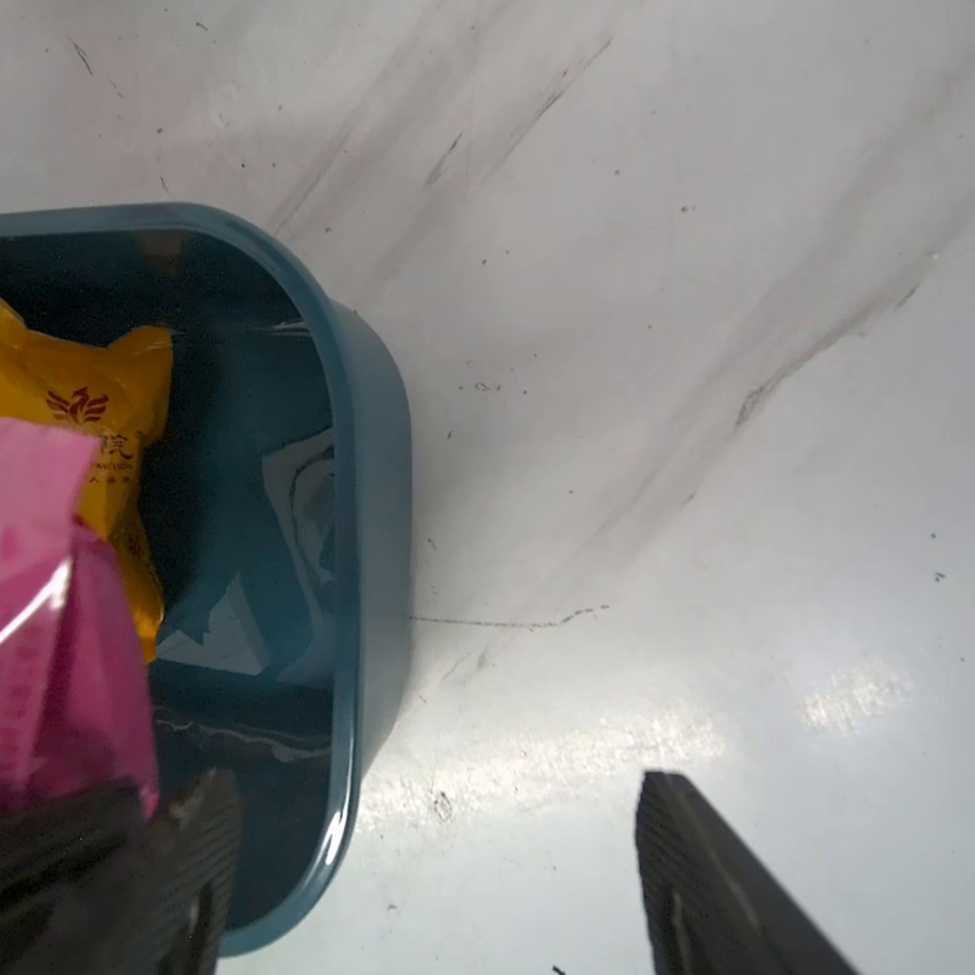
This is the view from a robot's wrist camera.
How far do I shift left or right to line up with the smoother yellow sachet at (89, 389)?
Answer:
I'd say 10.4 centimeters left.
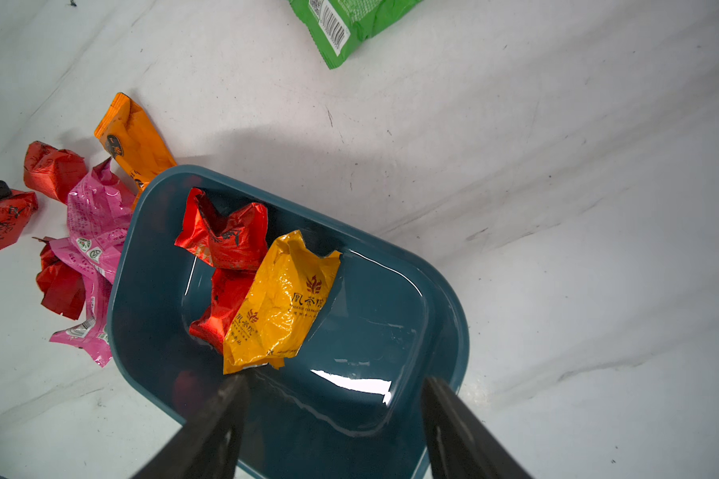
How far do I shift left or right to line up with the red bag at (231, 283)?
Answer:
I'd say 8.8 centimeters left.
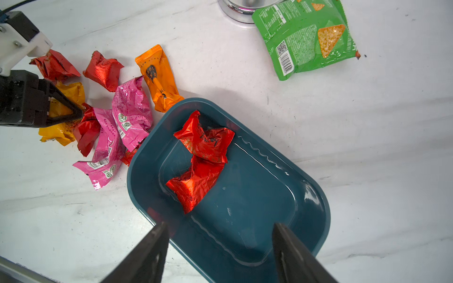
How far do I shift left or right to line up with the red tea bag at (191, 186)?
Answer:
I'd say 4.5 centimeters left.
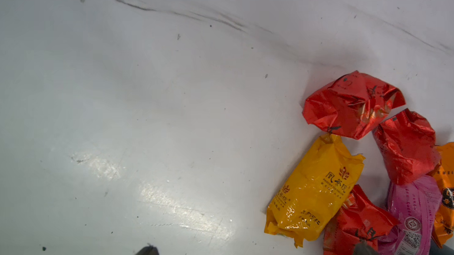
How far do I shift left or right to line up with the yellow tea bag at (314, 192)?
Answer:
I'd say 6.5 centimeters right.
